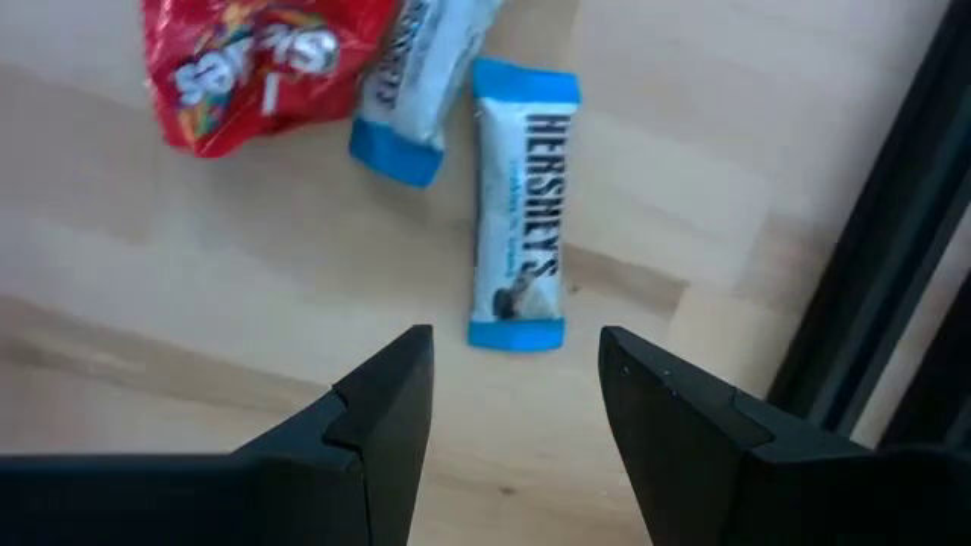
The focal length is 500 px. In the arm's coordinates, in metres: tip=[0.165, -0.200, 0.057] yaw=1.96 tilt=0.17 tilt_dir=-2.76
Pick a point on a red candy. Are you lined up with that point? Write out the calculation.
Red candy: pixel (258, 62)
Spot straight below the gripper: (515, 296)
Offset right in the image ≈ -0.073 m
Offset up in the image ≈ 0.070 m
Image right, in the arm's axes = (cos(yaw), sin(yaw)) = (cos(1.96), sin(1.96)) = (-0.379, 0.925)
Image up, in the arm's axes = (-sin(yaw), cos(yaw)) = (-0.925, -0.379)
Move = offset right × image right + offset up × image up = -0.073 × (-0.379, 0.925) + 0.070 × (-0.925, -0.379) = (-0.037, -0.094) m
Goal = tip + move = (0.165, -0.200) + (-0.037, -0.094) = (0.128, -0.294) m
Length of the move = √((-0.037)² + (-0.094)²) = 0.101 m
Lined up (within 0.02 m)? 0.101 ≥ 0.02, so no
